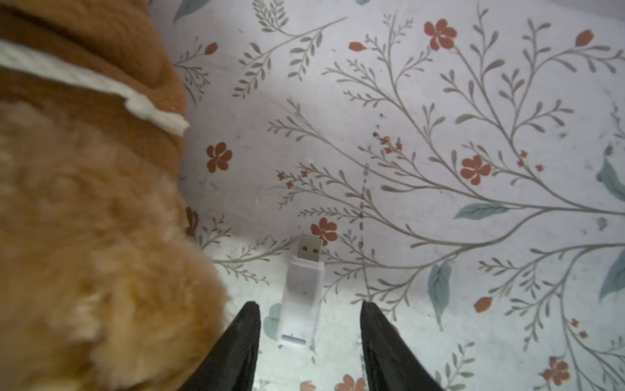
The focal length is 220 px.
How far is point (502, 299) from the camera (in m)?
0.118
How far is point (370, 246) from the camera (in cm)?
12.3
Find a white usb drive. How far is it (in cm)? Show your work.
Pixel: (303, 294)
Opposite edges: (284, 288), (321, 294)
Apparent span = sqrt((321 - 284)^2 + (294 - 288)^2) = 37 px
Real span ≈ 2.1 cm
Distance = focal length * real span / apparent span = 220 * 2.1 / 37 = 12.5 cm
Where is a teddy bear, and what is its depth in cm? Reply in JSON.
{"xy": [85, 237], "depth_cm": 5.1}
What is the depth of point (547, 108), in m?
0.123
